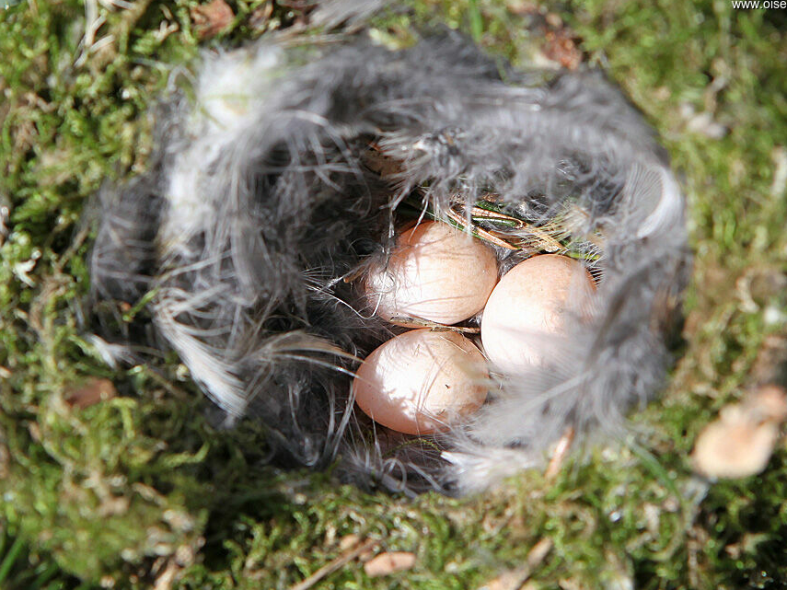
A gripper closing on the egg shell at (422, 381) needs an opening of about 0.010 m.
